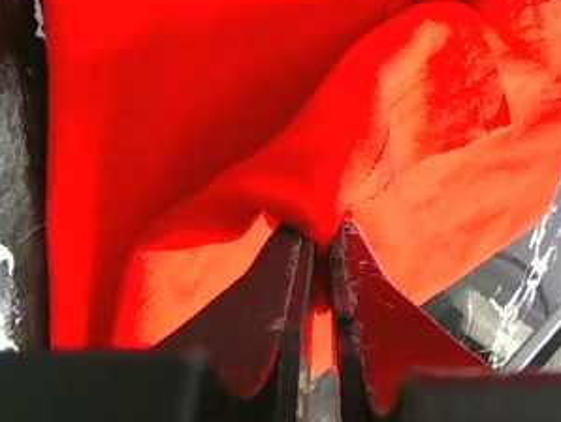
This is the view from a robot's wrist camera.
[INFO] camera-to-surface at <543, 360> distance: 62.3 cm
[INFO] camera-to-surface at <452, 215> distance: 27.5 cm
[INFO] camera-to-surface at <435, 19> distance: 19.5 cm
